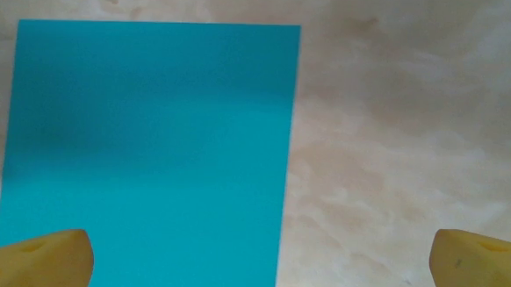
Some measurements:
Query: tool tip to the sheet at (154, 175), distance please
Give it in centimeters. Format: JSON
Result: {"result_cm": 12.6}
